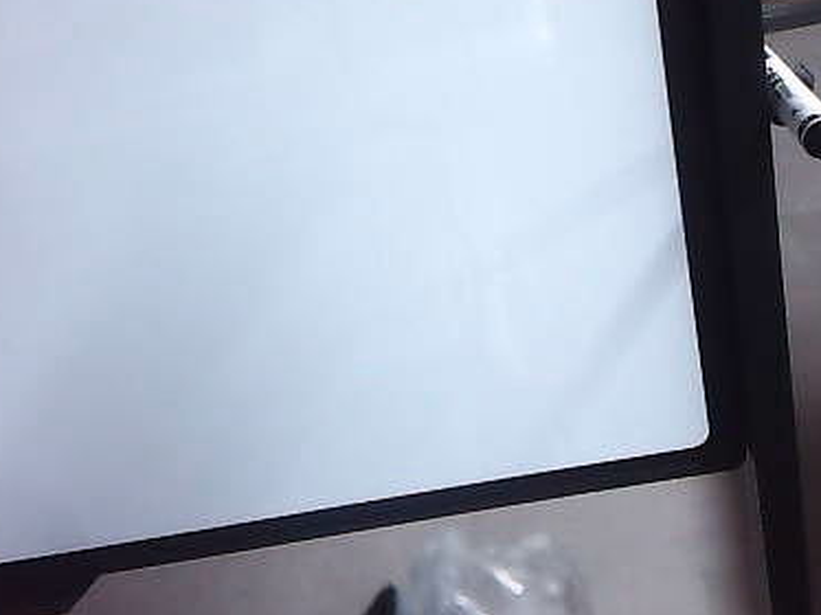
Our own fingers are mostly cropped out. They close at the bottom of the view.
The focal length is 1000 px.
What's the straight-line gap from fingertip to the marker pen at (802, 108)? 33.6 cm
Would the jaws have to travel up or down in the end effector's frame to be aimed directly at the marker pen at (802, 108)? down
